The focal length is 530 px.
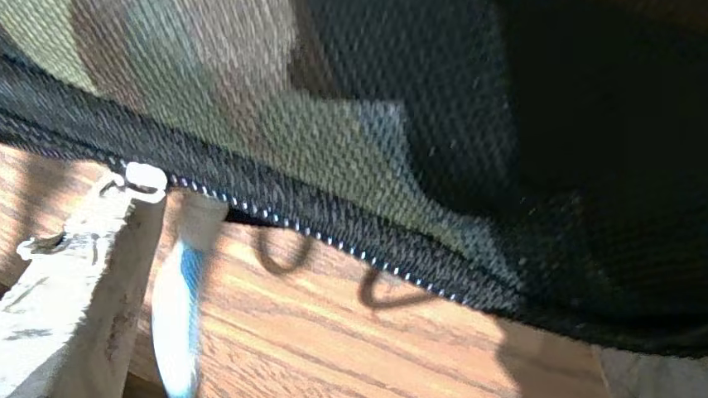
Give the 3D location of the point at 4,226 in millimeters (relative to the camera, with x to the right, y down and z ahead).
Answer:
(-200, 16, 284)

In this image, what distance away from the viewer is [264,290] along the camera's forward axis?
10.64 inches

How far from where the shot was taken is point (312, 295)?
10.44 inches

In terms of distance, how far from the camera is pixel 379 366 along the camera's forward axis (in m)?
0.278

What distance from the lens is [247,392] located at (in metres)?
0.304

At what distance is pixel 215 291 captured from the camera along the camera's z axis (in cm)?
27.6

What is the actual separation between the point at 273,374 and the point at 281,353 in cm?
1.7

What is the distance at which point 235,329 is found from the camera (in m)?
0.285

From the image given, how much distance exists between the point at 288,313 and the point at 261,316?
0.053ft

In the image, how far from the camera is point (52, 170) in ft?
0.854

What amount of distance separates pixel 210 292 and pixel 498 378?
153mm

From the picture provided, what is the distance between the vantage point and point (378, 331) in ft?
0.879

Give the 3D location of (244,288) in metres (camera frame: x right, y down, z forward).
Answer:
(-0.058, 0.047, 0.271)

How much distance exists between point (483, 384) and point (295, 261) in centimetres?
11.3

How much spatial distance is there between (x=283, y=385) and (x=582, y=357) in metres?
0.156

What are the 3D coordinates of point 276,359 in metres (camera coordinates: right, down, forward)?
(-0.043, 0.089, 0.289)

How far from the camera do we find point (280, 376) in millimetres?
294
